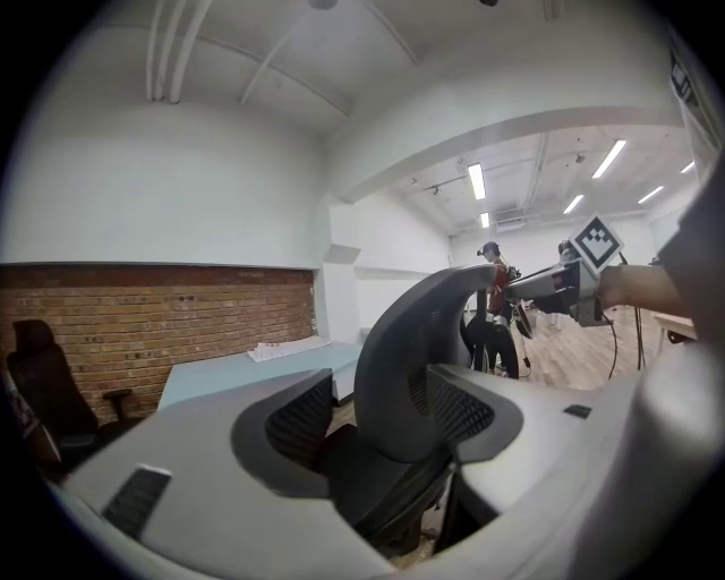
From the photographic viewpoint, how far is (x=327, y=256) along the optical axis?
152.9 centimetres

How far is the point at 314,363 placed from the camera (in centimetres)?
89.7

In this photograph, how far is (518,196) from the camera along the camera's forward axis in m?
3.327

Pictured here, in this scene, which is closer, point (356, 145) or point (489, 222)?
point (356, 145)

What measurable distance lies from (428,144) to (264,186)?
4.297 ft

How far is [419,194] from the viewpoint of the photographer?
3.268 metres

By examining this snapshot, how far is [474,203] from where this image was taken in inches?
150.27

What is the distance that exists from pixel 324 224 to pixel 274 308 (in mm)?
860

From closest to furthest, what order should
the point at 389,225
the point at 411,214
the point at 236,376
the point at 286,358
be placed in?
the point at 236,376 → the point at 286,358 → the point at 389,225 → the point at 411,214

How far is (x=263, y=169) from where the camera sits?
113.6 cm

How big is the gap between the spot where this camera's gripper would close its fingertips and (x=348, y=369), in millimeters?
880

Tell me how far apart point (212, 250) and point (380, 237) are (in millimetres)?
2059

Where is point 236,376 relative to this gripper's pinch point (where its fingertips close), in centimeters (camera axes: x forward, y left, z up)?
(57.4, 69.2, -41.7)

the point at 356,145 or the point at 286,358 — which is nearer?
the point at 286,358

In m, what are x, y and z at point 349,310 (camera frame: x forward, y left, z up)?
(1.703, 0.200, -0.259)

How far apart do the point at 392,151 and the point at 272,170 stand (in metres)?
1.033

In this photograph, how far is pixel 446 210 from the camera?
417.9 centimetres

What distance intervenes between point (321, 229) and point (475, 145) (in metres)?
1.446

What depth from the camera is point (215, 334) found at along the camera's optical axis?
36.59 inches

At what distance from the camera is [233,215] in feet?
3.213

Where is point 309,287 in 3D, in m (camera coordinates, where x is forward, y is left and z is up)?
(1.593, 0.573, -0.016)

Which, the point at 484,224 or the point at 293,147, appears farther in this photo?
the point at 484,224

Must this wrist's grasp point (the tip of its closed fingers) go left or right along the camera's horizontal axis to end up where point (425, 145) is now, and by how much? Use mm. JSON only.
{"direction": "right", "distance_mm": 393}

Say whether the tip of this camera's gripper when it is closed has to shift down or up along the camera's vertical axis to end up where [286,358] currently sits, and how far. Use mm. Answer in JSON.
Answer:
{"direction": "down", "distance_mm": 411}

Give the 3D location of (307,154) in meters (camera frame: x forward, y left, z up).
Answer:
(1.487, 0.653, 1.389)

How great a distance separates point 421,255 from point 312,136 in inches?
117.56

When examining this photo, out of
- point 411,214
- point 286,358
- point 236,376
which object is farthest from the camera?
point 411,214
